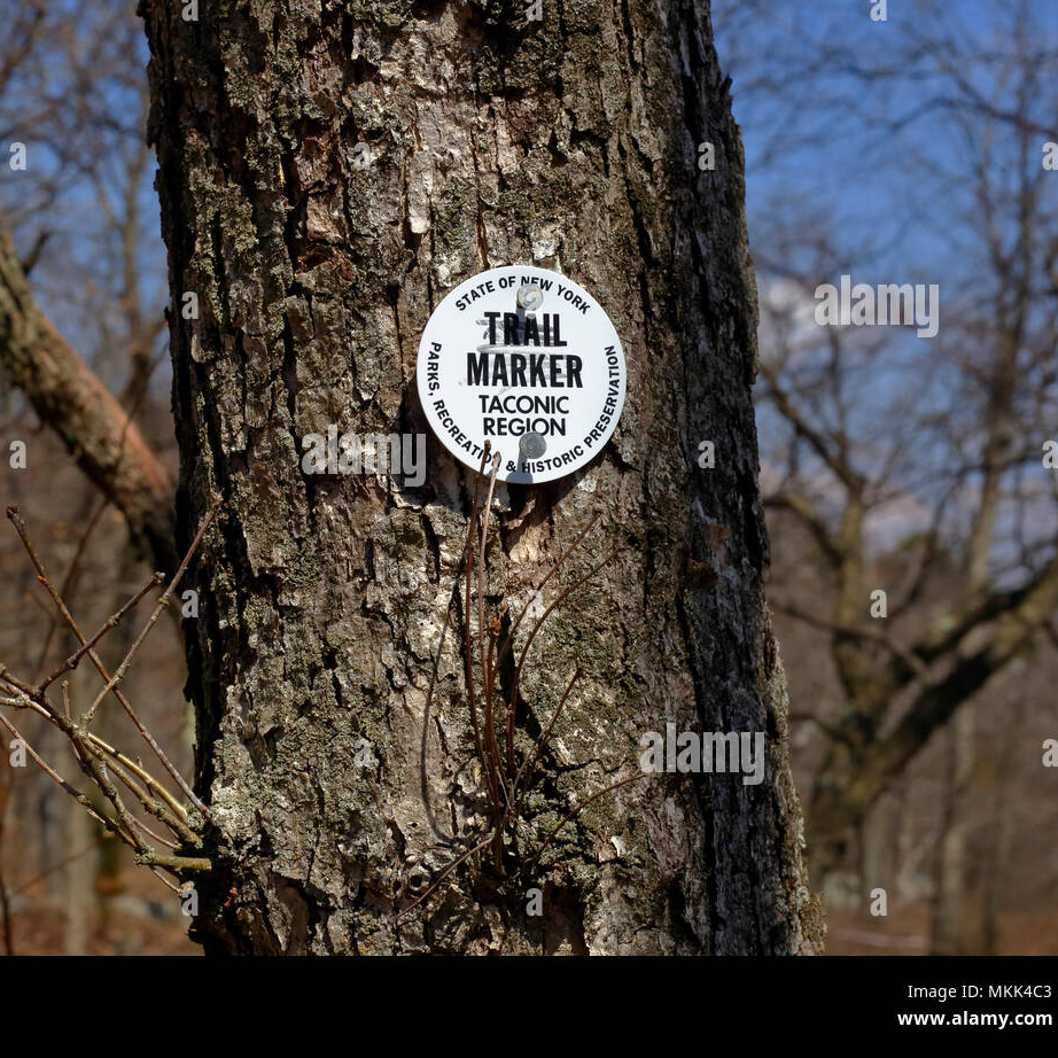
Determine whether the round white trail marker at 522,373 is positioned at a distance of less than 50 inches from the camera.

Yes.

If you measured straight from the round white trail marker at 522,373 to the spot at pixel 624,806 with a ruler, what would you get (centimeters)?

20.3 centimeters.

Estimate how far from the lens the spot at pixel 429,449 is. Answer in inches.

29.6 inches.

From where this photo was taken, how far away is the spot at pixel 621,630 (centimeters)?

74.8 centimeters.

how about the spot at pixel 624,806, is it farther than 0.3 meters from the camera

Yes.

